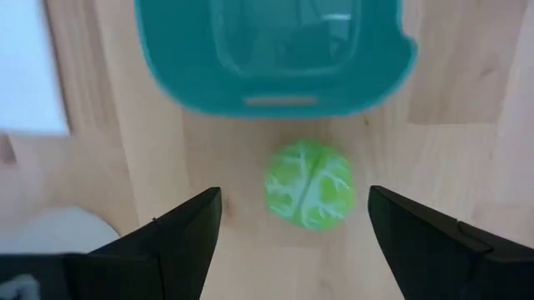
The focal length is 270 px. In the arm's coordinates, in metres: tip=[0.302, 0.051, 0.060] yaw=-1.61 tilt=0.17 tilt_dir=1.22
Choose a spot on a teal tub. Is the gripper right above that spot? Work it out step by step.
Teal tub: at (253, 58)
Spot straight below the gripper: (298, 171)
Offset right in the picture: about -0.030 m
Offset up in the picture: about 0.055 m
Picture right, in the arm's axes = (cos(yaw), sin(yaw)) = (cos(-1.61), sin(-1.61)) = (-0.039, -0.999)
Picture up, in the arm's axes = (-sin(yaw), cos(yaw)) = (0.999, -0.039)
Move = offset right * picture right + offset up * picture up = -0.030 * (-0.039, -0.999) + 0.055 * (0.999, -0.039) = (0.056, 0.028) m
Goal = tip + move = (0.302, 0.051) + (0.056, 0.028) = (0.358, 0.079) m
Distance to move = sqrt(0.056^2 + 0.028^2) = 0.063 m
Lined up (within 0.02 m)? 0.063 >= 0.02, so no
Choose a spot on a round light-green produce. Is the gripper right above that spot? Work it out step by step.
Round light-green produce: at (310, 195)
Spot straight below the gripper: (298, 171)
Offset right in the picture: about 0.006 m
Offset up in the picture: about -0.011 m
Picture right, in the arm's axes = (cos(yaw), sin(yaw)) = (cos(-1.61), sin(-1.61)) = (-0.039, -0.999)
Picture up, in the arm's axes = (-sin(yaw), cos(yaw)) = (0.999, -0.039)
Move = offset right * picture right + offset up * picture up = 0.006 * (-0.039, -0.999) + (-0.011) * (0.999, -0.039) = (-0.011, -0.006) m
Goal = tip + move = (0.302, 0.051) + (-0.011, -0.006) = (0.291, 0.045) m
Distance to move = sqrt((-0.011)^2 + (-0.006)^2) = 0.013 m
Lined up (within 0.02 m)? 0.013 < 0.02, so yes
